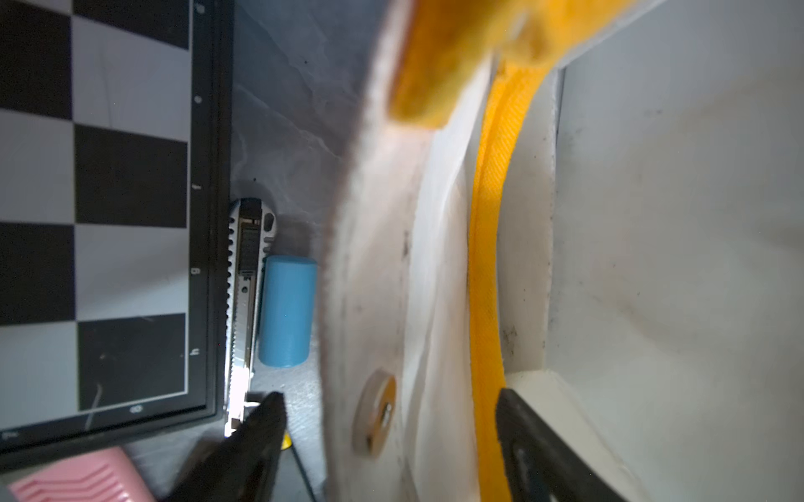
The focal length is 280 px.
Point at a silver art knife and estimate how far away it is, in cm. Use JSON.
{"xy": [243, 304], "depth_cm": 15.9}
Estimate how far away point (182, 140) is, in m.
0.122
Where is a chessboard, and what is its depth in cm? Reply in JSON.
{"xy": [108, 217], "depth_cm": 11.2}
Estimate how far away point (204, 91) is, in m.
0.124
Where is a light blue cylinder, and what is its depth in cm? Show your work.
Pixel: (287, 311)
Edge pixels: (281, 367), (292, 256)
Apparent span = sqrt((292 - 281)**2 + (367 - 256)**2) = 112 px
Physical span ~ 6.0 cm
Distance from the camera = focal length * physical span / apparent span = 280 * 6.0 / 112 = 15.0 cm
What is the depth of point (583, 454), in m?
0.143
